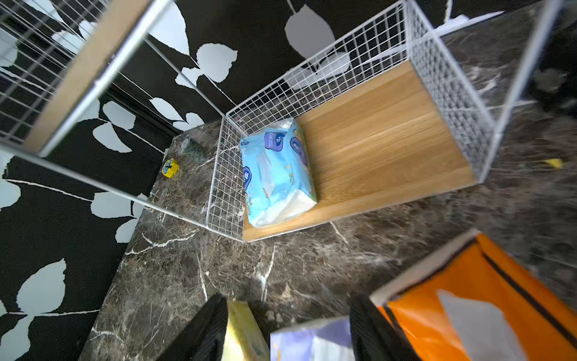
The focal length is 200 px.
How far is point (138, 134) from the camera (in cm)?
60.6
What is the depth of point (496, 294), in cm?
11.4
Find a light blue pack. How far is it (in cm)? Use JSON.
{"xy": [279, 188], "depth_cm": 25.4}
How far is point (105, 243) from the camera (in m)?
0.530
